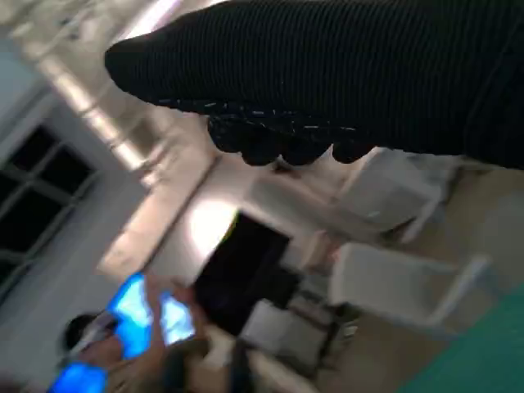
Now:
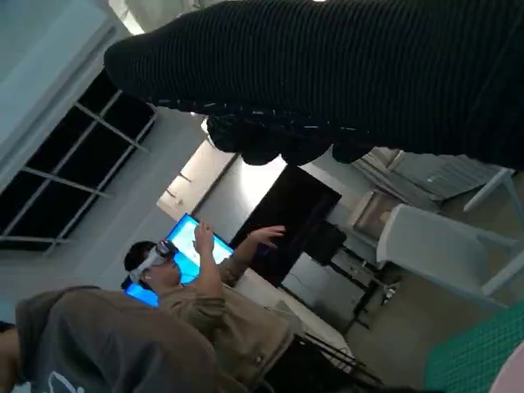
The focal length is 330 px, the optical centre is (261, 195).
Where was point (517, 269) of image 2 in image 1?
[460, 296]
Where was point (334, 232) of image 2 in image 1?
[289, 274]
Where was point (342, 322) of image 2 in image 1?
[308, 368]
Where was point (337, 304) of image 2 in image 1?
[300, 350]
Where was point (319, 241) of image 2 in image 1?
[275, 286]
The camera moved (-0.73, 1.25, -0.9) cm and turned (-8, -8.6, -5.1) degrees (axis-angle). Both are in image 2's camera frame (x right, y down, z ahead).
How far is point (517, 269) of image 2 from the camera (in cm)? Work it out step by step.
Match in image 1: (460, 296)
Lens distortion: small
Without the rotation = (460, 296) rotated by (8, 8.6, 5.1) degrees = (516, 276)
Shift in y = 276 − 269 = 7 px, too small to triangulate
Depth ≈ 69.0 cm
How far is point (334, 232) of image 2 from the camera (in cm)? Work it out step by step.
Match in image 1: (289, 274)
Lens distortion: small
Without the rotation = (289, 274) rotated by (8, 8.6, 5.1) degrees = (333, 232)
Shift in x = 333 − 334 = -1 px, too small to triangulate
Depth ≈ 386.1 cm
